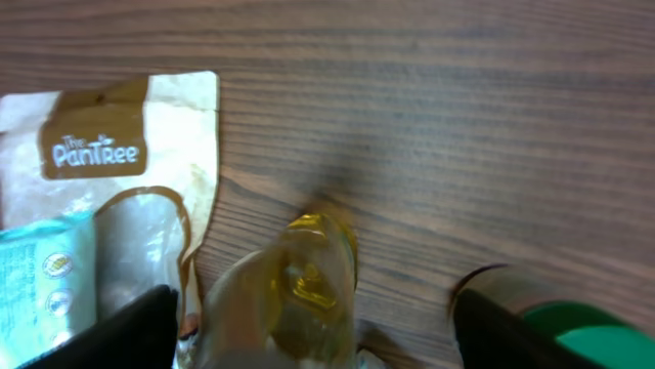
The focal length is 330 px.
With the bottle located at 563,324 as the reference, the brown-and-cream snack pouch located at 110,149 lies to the left in the picture.
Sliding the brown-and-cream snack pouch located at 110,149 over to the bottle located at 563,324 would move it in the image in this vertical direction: down.
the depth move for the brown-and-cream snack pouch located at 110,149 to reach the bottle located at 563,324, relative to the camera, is closer
